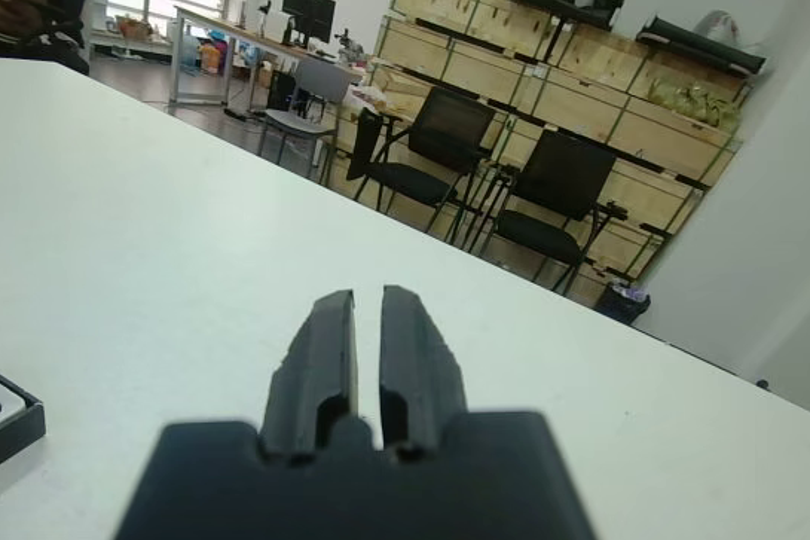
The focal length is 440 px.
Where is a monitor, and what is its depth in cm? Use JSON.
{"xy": [312, 9], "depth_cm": 313.3}
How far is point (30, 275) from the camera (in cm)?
30.3
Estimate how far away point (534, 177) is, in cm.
218.5
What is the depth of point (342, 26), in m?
3.381
